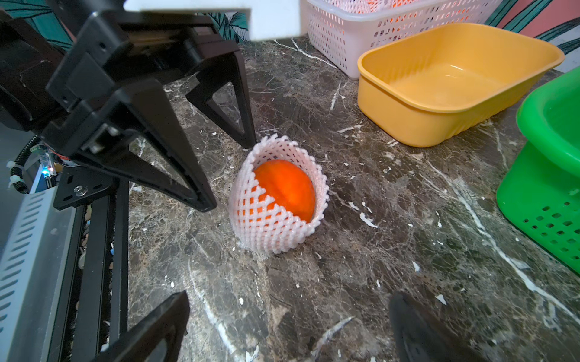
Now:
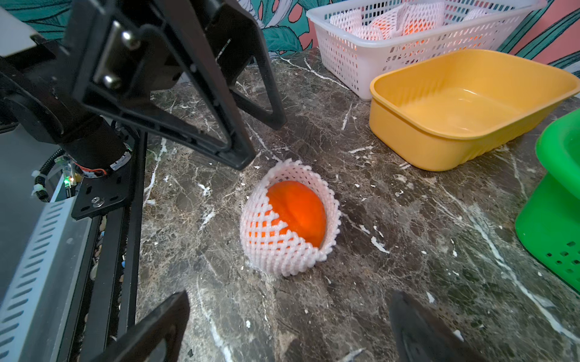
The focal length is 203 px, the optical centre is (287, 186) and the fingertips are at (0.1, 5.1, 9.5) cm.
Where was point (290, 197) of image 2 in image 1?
[277, 175]
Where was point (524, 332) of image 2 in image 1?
[501, 292]
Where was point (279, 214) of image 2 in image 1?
[266, 190]
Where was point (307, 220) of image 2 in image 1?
[295, 196]
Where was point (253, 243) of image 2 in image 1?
[242, 221]
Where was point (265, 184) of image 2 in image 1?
[250, 160]
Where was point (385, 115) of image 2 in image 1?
[373, 92]
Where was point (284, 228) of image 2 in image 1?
[271, 203]
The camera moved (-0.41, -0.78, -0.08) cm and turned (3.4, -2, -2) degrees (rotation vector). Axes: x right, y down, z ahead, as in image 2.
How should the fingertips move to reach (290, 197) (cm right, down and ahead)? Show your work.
Same point in image 1: (277, 175)
Lens distortion: small, but non-square pixels can throw off triangulation
Depth: about 17.6 cm
Right of the camera = (x - centre x) * depth / focal length = (290 - 287) * 17.6 / 203 = 0.3 cm
Down from the camera = (y - centre y) * depth / focal length = (197 - 186) * 17.6 / 203 = 1.0 cm
From the fingertips = (right, down, depth) - fingertips = (0.3, 1.0, 17.6) - (0.1, 5.1, 9.5) = (0.2, -4.1, 8.1) cm
Would the fingertips close on that exact spot? no
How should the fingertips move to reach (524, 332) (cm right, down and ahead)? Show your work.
Same point in image 1: (501, 292)
Lens distortion: small, but non-square pixels can throw off triangulation
Depth: about 16.2 cm
Right of the camera: about 19.1 cm
Down from the camera: about 10.9 cm
From the fingertips = (right, down, depth) - fingertips = (19.1, 10.9, 16.2) - (0.1, 5.1, 9.5) = (19.0, 5.8, 6.7) cm
Would the fingertips close on that exact spot? no
